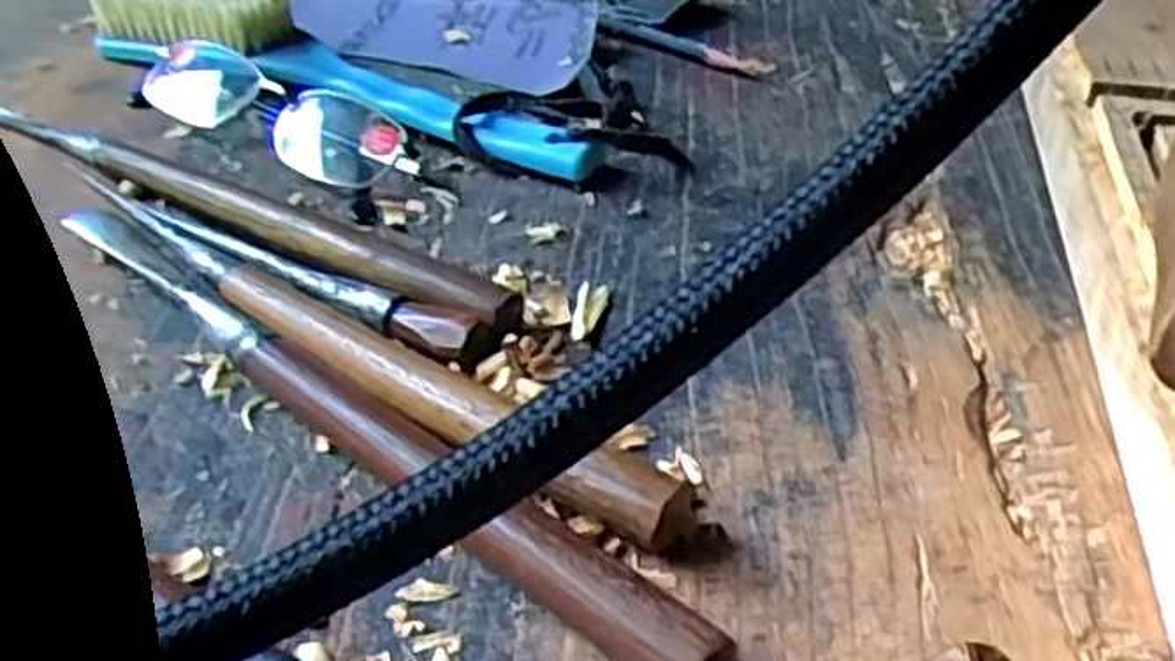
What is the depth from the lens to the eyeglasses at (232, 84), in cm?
41.7
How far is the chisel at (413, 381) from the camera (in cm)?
31.0
